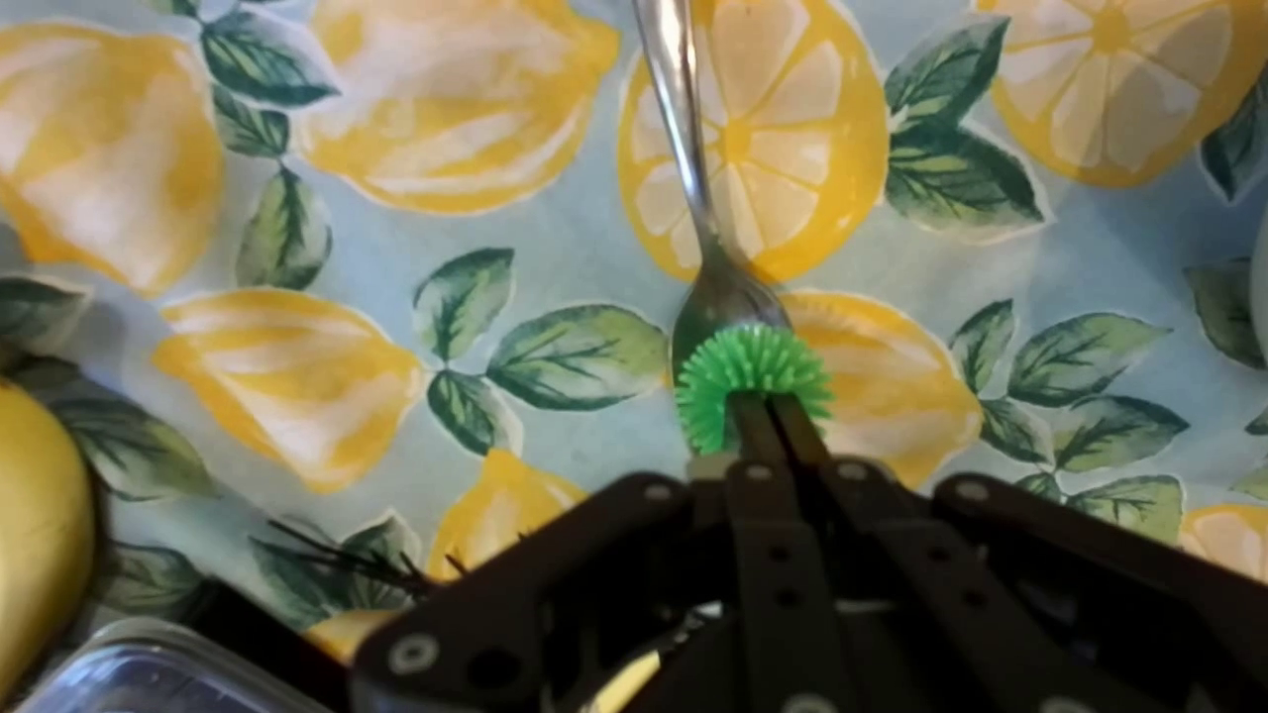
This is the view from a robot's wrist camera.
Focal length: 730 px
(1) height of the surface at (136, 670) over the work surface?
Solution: 47 mm
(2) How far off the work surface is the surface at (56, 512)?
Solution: 21 mm
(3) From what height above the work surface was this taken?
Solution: 203 mm
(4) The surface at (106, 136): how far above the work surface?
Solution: 16 mm
